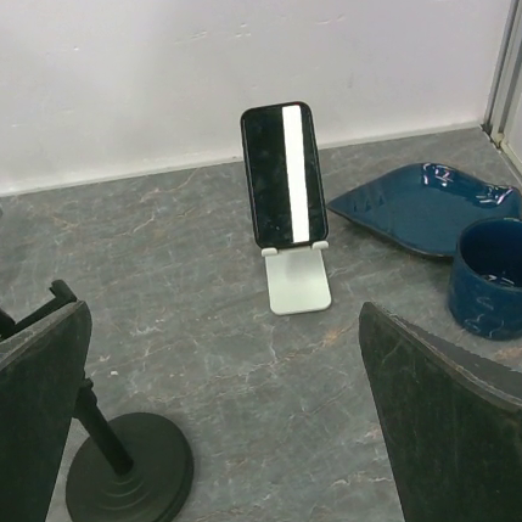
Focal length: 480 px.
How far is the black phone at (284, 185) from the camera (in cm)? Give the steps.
Physical size ≈ 14.7 cm
Edges: (274, 104), (293, 246)
Apparent size = sqrt((293 - 274)^2 + (246 - 104)^2) = 143 px
Distance from the camera = focal length * physical size / apparent size = 480 * 14.7 / 143 = 49.3 cm
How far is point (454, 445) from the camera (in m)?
0.086
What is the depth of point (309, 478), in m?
0.395
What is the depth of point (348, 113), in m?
0.717
